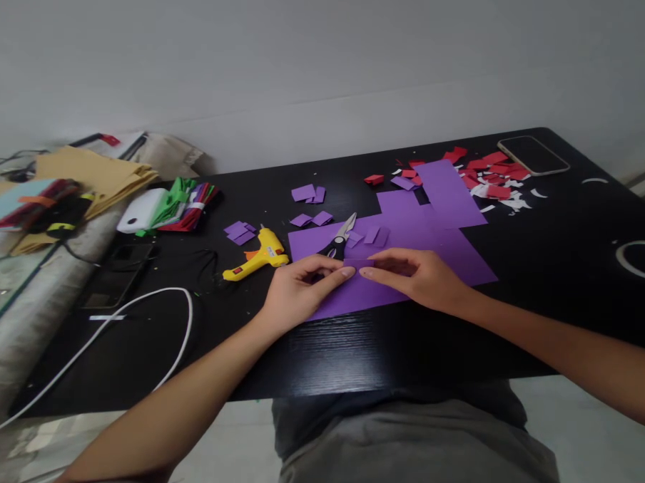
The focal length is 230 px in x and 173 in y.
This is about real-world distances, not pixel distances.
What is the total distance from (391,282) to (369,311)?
0.109 metres

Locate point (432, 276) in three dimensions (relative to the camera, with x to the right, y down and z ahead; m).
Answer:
(0.120, 0.051, 0.234)

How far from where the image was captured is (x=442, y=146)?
491mm

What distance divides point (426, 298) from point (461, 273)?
13.1 cm

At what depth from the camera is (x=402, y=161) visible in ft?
1.636

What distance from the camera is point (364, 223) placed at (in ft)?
1.356

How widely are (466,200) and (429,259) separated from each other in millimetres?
234

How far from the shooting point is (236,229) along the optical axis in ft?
1.500

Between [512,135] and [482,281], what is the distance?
1.521 ft

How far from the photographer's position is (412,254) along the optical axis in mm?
262

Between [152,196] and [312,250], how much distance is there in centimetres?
42.4

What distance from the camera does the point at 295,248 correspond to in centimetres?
41.3

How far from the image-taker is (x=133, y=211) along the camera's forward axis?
0.540 m

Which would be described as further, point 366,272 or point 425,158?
point 425,158

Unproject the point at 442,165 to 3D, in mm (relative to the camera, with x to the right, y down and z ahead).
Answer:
(246, -207, 438)

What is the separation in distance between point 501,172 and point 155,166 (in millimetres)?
811

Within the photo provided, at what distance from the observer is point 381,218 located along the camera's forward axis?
415mm

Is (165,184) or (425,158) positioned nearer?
(425,158)

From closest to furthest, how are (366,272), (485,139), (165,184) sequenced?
(366,272)
(485,139)
(165,184)

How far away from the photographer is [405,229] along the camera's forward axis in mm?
387

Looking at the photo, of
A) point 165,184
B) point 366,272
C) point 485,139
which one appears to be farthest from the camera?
point 165,184

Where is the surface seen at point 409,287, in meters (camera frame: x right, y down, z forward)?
(0.095, 0.067, 0.235)
